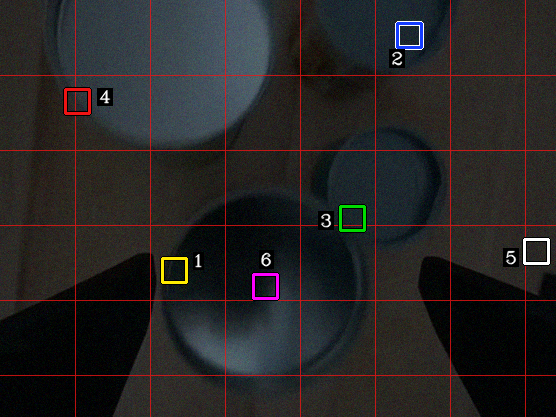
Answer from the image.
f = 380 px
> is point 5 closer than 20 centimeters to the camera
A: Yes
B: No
B
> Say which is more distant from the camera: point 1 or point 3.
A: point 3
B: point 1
A
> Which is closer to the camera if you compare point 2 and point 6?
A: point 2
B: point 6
B
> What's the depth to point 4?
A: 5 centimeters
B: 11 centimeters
B
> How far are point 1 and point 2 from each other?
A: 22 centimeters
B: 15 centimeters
B
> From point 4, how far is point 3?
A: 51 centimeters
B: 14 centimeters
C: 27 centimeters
B
